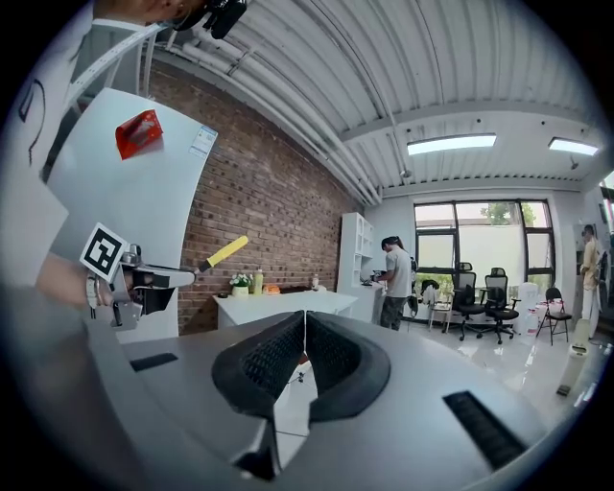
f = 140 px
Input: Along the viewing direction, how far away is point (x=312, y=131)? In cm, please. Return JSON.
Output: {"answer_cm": 143.2}
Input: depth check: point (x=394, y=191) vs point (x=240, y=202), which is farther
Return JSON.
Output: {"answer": "point (x=394, y=191)"}
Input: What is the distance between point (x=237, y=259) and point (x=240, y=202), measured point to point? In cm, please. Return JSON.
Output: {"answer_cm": 47.4}
